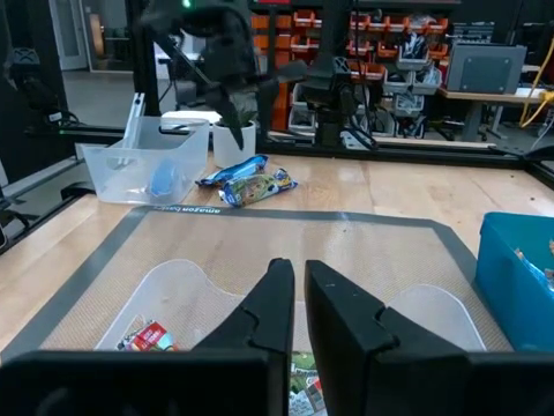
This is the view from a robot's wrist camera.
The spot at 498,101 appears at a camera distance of 2108 mm.
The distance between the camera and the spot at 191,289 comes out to 366 mm.
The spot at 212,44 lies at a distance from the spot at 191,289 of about 304 mm.
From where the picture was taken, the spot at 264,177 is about 568 mm away.
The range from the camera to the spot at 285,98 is 2585 mm.
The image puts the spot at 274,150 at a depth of 755 mm.
